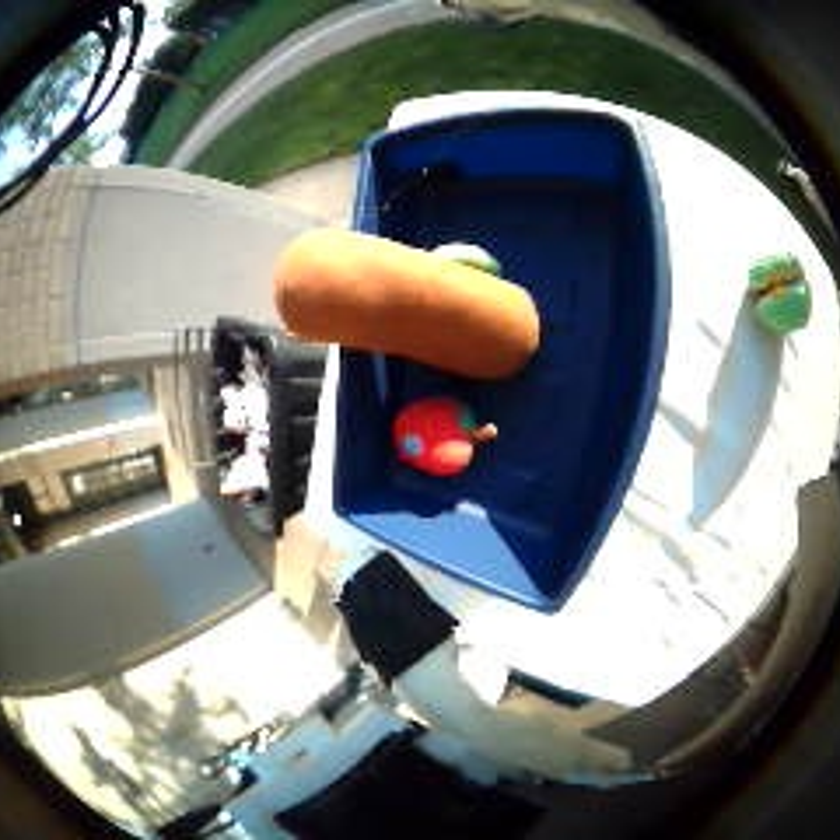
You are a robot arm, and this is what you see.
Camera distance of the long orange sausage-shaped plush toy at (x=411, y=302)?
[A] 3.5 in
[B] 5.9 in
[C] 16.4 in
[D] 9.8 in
B
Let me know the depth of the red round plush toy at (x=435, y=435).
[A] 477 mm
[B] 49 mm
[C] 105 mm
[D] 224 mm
D
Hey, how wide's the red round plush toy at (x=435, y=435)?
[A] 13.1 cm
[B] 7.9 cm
B
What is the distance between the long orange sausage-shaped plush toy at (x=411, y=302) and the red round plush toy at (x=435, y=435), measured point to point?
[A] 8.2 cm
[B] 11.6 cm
B
